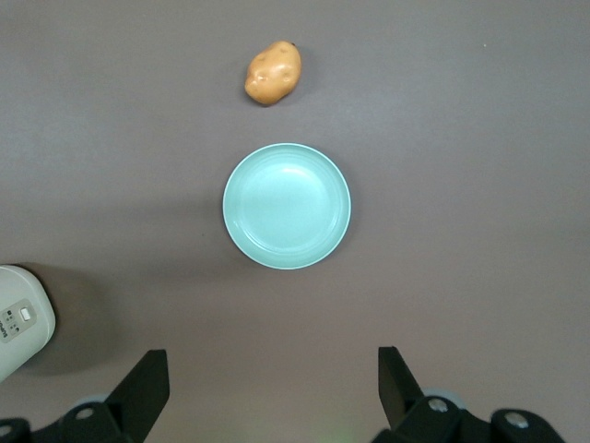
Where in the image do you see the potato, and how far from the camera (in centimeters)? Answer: x=274, y=73, 49.2 cm
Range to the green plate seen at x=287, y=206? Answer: ~56.8 cm
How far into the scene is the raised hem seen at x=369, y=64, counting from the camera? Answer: I don't see a raised hem.
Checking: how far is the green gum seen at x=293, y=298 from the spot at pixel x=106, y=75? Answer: No green gum in view, so I can't say.
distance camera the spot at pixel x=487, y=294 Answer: ~61.0 cm
